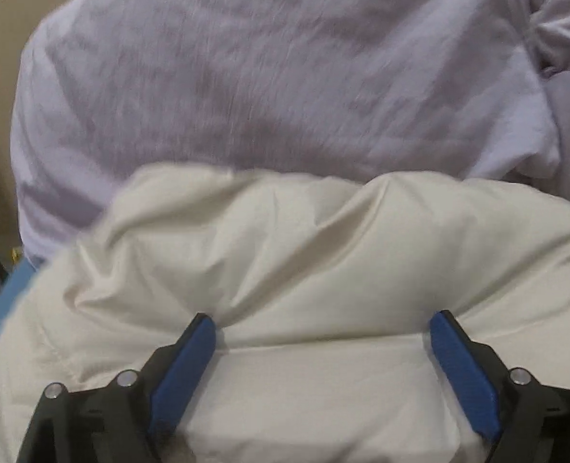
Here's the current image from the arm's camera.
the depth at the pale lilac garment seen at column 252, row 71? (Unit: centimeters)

16.8 centimeters

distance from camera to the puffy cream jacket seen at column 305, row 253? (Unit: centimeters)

10.8 centimeters

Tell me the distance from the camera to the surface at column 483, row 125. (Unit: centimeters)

16.6 centimeters

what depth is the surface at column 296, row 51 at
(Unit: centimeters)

16.2 centimeters

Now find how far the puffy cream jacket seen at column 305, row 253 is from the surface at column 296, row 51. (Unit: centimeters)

13.3 centimeters

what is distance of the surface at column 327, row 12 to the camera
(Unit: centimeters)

15.0 centimeters

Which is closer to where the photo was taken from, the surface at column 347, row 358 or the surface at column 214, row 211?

the surface at column 347, row 358

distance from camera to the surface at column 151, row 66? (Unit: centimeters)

17.2 centimeters

